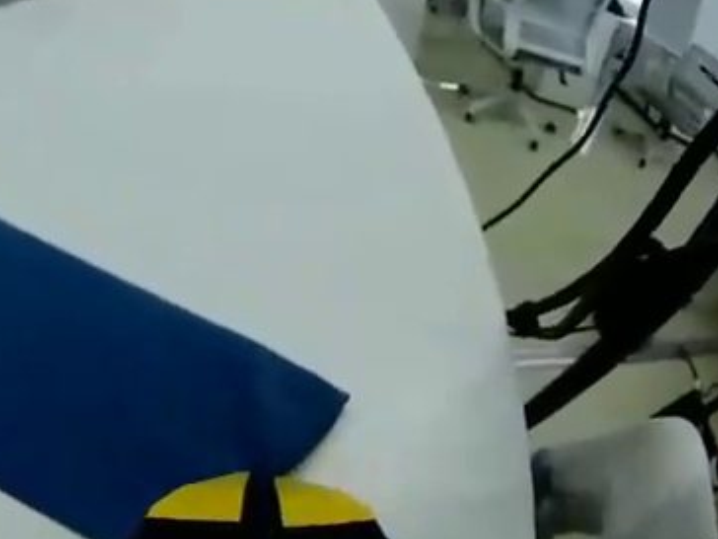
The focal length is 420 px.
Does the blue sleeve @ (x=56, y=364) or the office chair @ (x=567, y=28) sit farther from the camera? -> the office chair
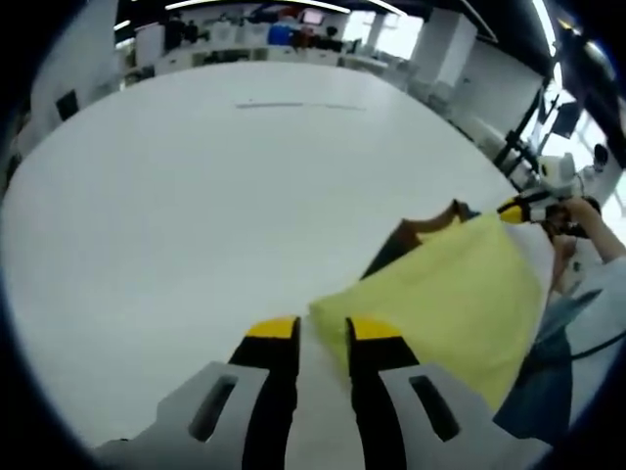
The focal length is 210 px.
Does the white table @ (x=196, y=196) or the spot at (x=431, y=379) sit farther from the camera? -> the white table @ (x=196, y=196)
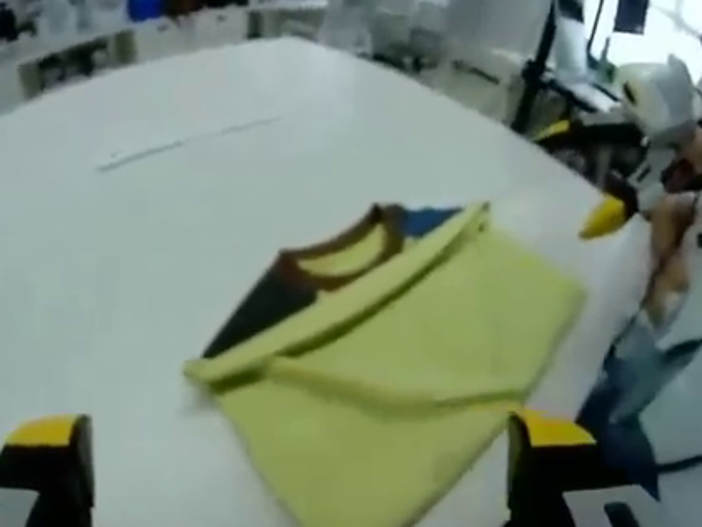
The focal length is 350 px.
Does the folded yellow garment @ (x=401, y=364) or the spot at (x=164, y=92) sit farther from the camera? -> the spot at (x=164, y=92)
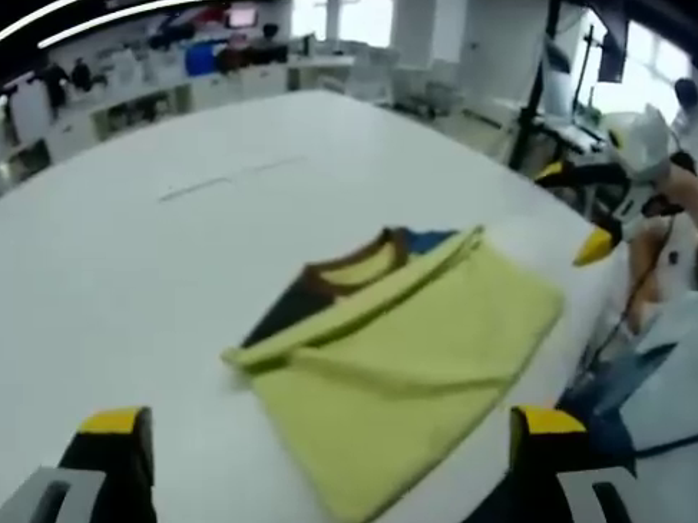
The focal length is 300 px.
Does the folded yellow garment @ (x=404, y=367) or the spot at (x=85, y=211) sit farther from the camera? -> the spot at (x=85, y=211)
